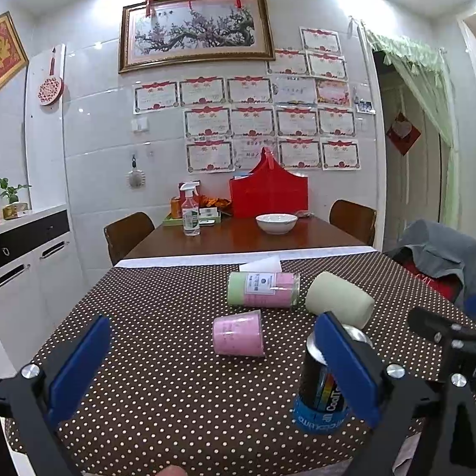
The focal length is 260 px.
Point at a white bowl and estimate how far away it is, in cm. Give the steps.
Position in the image: (276, 223)
Endpoints: (257, 223), (295, 223)
Apparent size = 295 − 257 = 38 px
True size ≈ 14.7 cm
Depth = focal length × true size / apparent size = 260 × 14.7 / 38 = 100.6 cm
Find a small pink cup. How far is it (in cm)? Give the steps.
Position in the image: (238, 335)
Endpoints: (212, 337), (261, 333)
Apparent size = √((261 − 212)² + (337 − 333)²) = 49 px
True size ≈ 6.7 cm
Depth = focal length × true size / apparent size = 260 × 6.7 / 49 = 35.6 cm
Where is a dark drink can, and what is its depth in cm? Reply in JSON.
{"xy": [320, 408], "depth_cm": 19.7}
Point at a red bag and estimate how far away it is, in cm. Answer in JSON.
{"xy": [271, 189], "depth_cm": 131.2}
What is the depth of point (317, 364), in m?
0.19
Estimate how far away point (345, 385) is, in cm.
7.8
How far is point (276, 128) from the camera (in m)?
1.41
